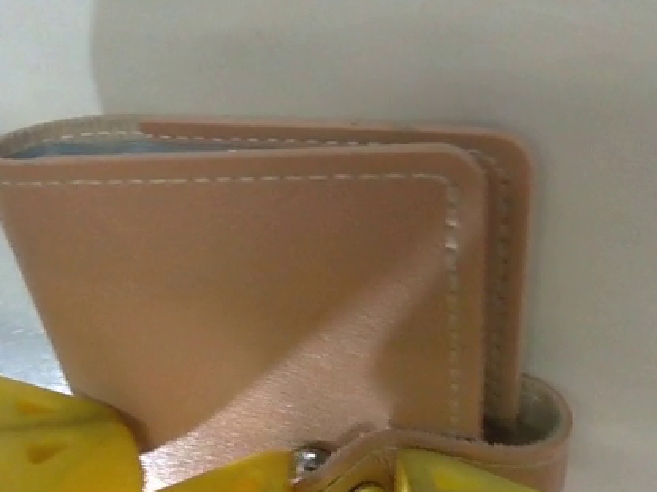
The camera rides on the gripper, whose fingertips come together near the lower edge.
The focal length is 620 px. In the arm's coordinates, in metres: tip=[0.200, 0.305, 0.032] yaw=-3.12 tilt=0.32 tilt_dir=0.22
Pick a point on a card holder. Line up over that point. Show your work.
Card holder: pixel (255, 283)
Going straight down, the gripper lands at: (347, 481)
Offset right in the picture ≈ -0.013 m
Offset up in the picture ≈ 0.031 m
Picture right, in the arm's axes = (cos(yaw), sin(yaw)) = (cos(-3.12), sin(-3.12)) = (-1.000, -0.022)
Picture up, in the arm's axes = (-sin(yaw), cos(yaw)) = (0.022, -1.000)
Move = offset right × picture right + offset up × picture up = -0.013 × (-1.000, -0.022) + 0.031 × (0.022, -1.000) = (0.014, -0.031) m
Goal = tip + move = (0.200, 0.305) + (0.014, -0.031) = (0.214, 0.274) m
Length of the move = √(0.014² + (-0.031)²) = 0.034 m
Lined up to begin with (within 0.02 m)? 0.034 ≥ 0.02, so no
